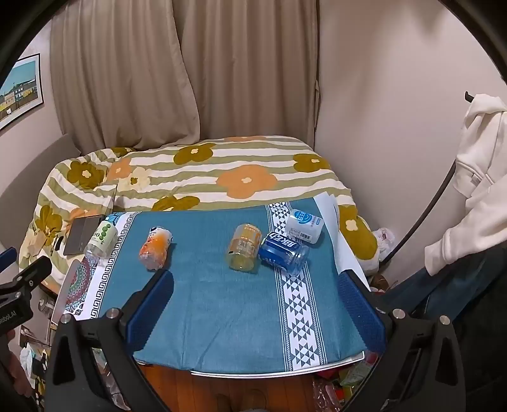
### the blue cup @ 283,251, width
A: 221mm B: 430mm C: 58mm D: 113mm
C

### Can you tell me which is farther away, the table @ 276,373 or the white cup @ 304,224?
A: the table B: the white cup
B

### The green-dotted cup @ 101,238 is how far from the camera?
A: 182mm B: 377mm C: 781mm D: 88mm
B

### For a two-finger grasp, how wide is the yellow cup @ 243,247?
A: 37mm B: 56mm
B

### Give an estimate of the overall length of the yellow cup @ 243,247.
A: 98mm B: 53mm C: 29mm D: 16mm
A

### Determine the length of the blue cup @ 283,251.
A: 91mm B: 46mm
A

